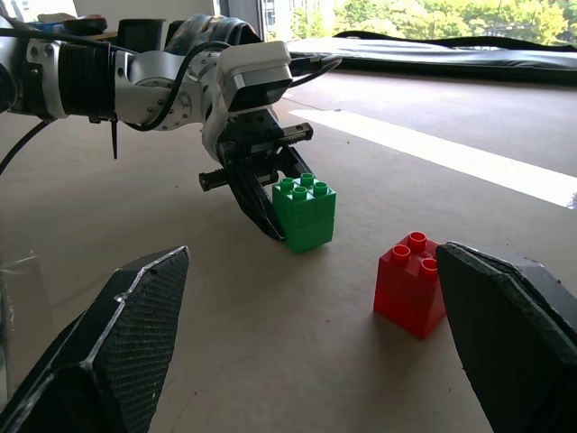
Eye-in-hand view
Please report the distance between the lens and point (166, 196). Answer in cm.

31.1 cm.

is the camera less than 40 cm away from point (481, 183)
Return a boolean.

True

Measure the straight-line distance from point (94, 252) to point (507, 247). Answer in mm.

276 mm.

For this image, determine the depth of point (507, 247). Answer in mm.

227 mm.

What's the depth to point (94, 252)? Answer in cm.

24.7 cm.

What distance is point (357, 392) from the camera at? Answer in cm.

15.5 cm.

